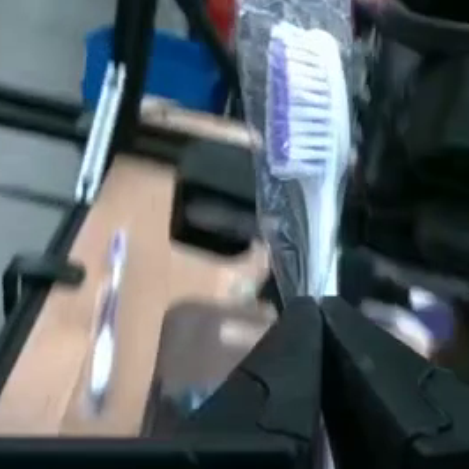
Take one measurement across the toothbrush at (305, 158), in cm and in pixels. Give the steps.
Real size ~ 1.7 cm
Opposite edges: (268, 158), (348, 158)
Size in pixels = 348 - 268 = 80 px
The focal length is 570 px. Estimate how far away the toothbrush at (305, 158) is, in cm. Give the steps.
Depth = focal length * real size / size in pixels = 570 * 1.7 / 80 = 12.1 cm
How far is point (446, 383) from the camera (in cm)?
6.9
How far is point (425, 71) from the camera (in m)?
0.195
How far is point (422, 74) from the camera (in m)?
0.197
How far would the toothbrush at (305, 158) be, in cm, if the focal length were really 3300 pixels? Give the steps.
Depth = focal length * real size / size in pixels = 3300 * 1.7 / 80 = 70.1 cm
